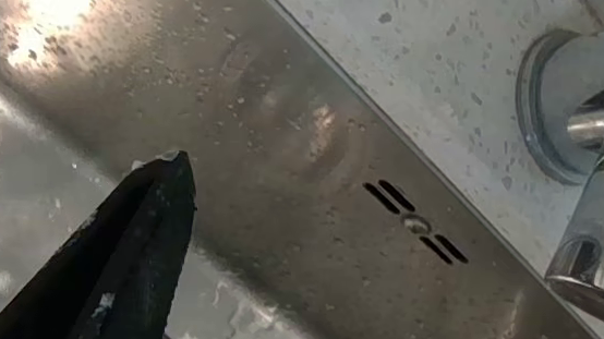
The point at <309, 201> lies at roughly 12 inches from the camera.
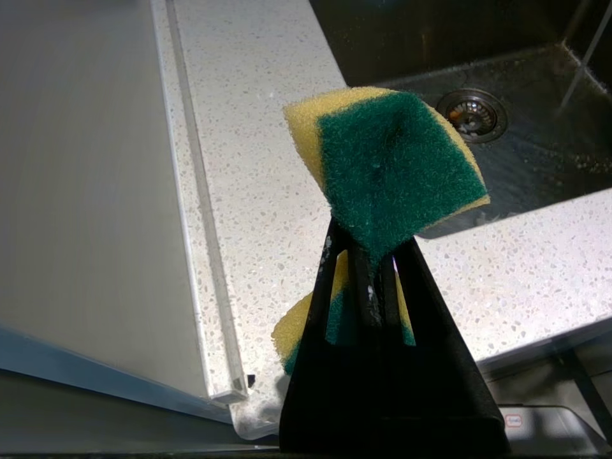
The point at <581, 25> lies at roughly 27 inches from the camera.
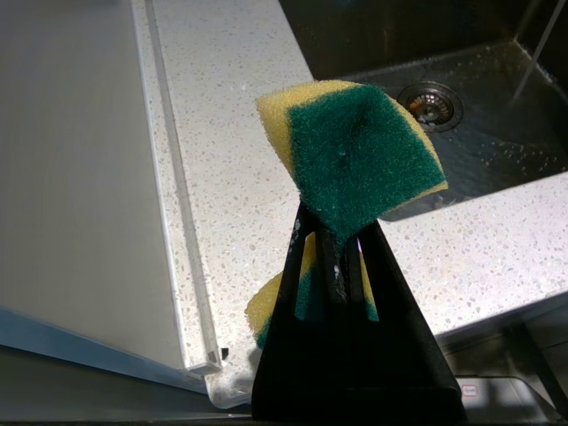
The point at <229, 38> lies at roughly 18 inches from the camera.
